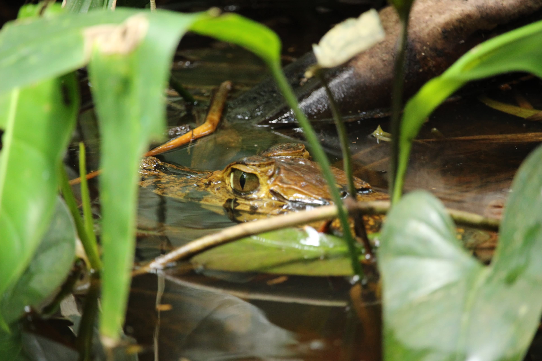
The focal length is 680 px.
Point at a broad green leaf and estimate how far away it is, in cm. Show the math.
Location: (129, 142)
Edge pixels: (104, 334), (145, 12)
Size in pixels = √((145 − 104)² + (334 − 12)²) = 325 px
True size ≈ 11.7 cm
Depth = focal length × true size / size in pixels = 680 × 11.7 / 325 = 24.5 cm
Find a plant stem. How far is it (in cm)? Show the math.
Location: (294, 222)
Edge pixels: (132, 274), (497, 220)
Size in pixels = √((497 − 132)² + (274 − 220)²) = 369 px
True size ≈ 17.4 cm
Depth = focal length × true size / size in pixels = 680 × 17.4 / 369 = 32.1 cm
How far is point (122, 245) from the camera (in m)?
0.241
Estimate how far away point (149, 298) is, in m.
0.337
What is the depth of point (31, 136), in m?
0.274
